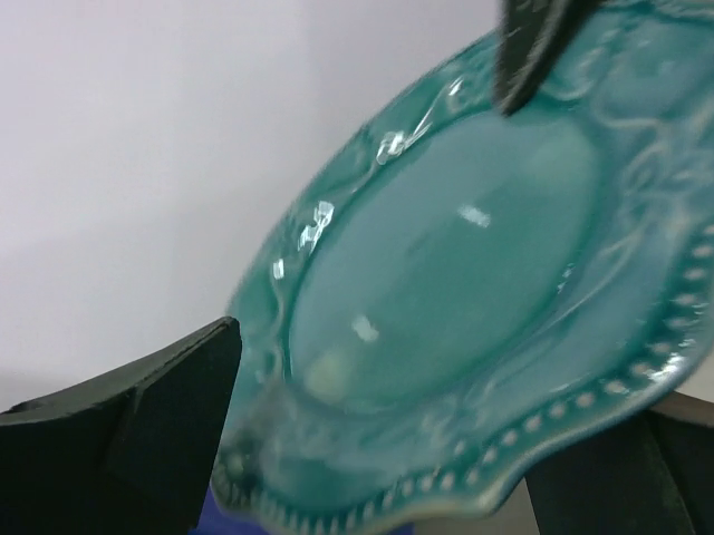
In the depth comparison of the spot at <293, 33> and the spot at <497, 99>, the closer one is the spot at <497, 99>.
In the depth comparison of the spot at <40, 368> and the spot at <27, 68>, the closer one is the spot at <27, 68>.
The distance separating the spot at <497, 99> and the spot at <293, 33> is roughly 53.0 cm.
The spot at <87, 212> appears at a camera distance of 62.0 cm.
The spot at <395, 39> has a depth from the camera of 63.0 cm.
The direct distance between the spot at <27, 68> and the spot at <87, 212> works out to 19.6 cm.
